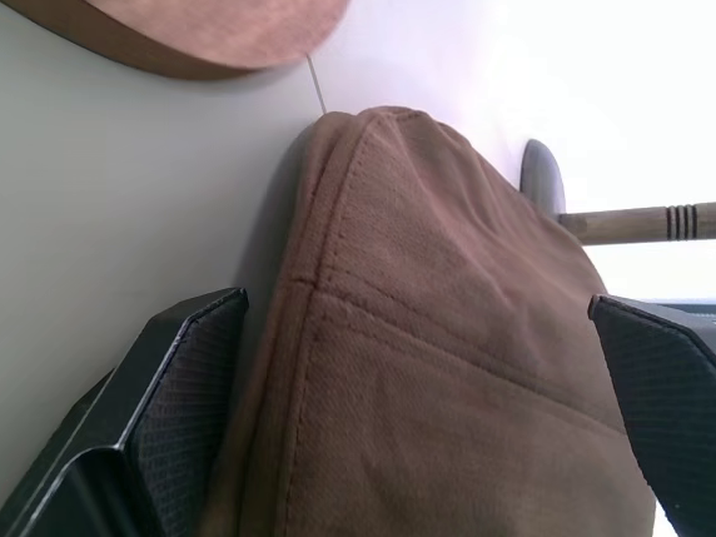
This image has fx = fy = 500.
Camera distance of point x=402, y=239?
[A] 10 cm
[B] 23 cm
A
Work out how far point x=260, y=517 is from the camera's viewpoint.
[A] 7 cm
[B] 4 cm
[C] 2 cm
A
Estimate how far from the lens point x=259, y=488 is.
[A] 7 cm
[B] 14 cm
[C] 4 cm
A
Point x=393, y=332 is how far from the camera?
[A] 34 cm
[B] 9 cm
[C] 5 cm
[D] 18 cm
B
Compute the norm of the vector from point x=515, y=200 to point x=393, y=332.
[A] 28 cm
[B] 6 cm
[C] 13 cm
C
